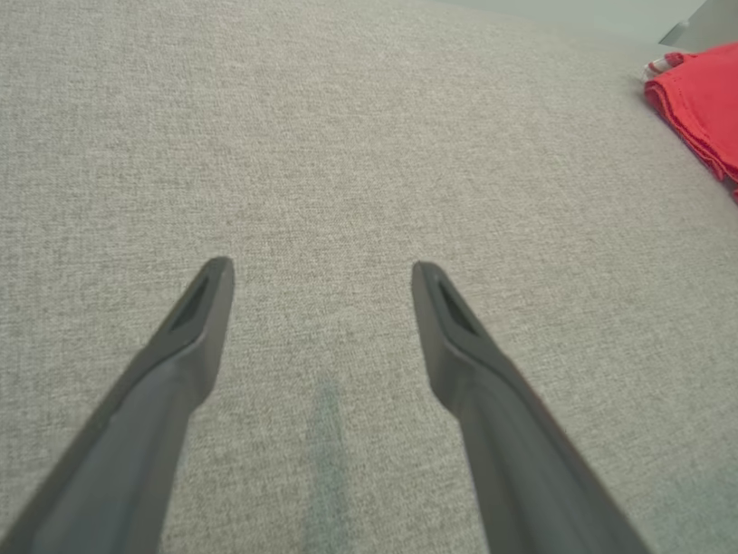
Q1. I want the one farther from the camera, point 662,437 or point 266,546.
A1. point 662,437

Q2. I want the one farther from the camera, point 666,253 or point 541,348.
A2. point 666,253

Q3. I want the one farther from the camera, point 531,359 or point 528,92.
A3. point 528,92

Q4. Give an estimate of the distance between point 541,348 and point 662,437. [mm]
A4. 64 millimetres

